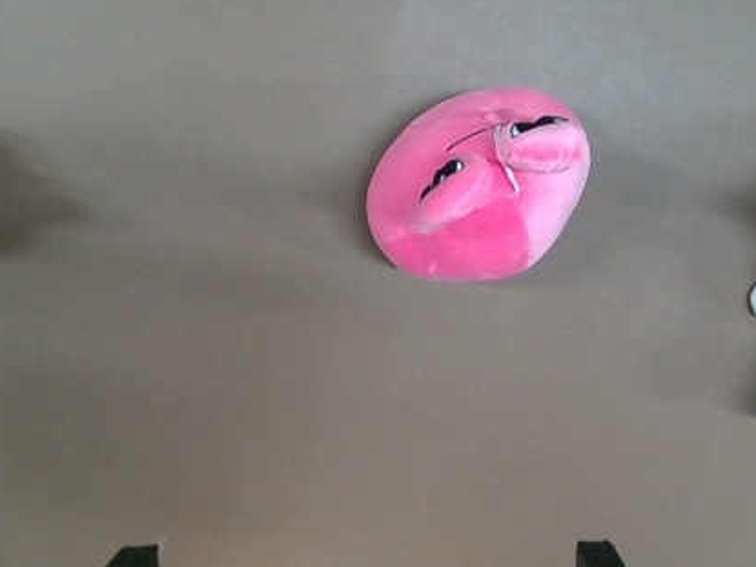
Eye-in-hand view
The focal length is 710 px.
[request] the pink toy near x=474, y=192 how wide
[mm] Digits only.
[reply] 174
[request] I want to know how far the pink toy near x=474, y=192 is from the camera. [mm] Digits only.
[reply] 465
